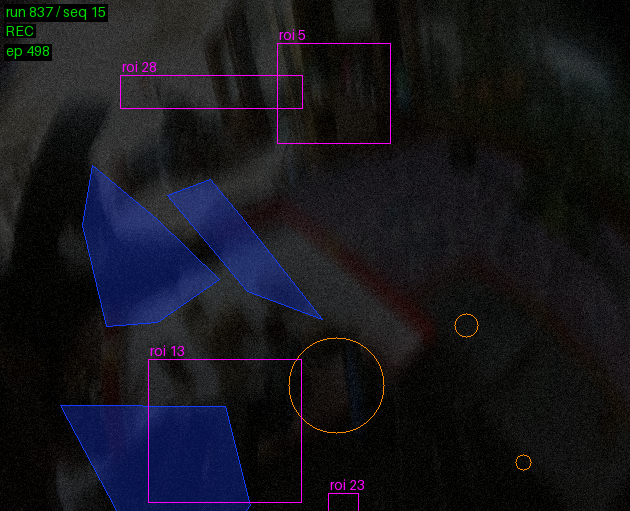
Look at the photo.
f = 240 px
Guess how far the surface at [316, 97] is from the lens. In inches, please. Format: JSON {"value_in": 59.9}
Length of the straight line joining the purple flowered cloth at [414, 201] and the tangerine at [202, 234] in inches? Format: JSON {"value_in": 11.3}
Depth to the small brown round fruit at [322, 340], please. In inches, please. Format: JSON {"value_in": 4.3}
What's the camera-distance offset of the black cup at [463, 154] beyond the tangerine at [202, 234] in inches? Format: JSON {"value_in": 7.5}
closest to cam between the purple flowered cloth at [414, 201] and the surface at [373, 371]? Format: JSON {"value": "surface at [373, 371]"}
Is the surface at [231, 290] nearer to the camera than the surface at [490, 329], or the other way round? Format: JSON {"value": "surface at [490, 329]"}
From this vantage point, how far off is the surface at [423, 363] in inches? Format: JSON {"value_in": 6.4}
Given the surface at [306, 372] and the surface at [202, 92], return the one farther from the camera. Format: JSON {"value": "surface at [202, 92]"}
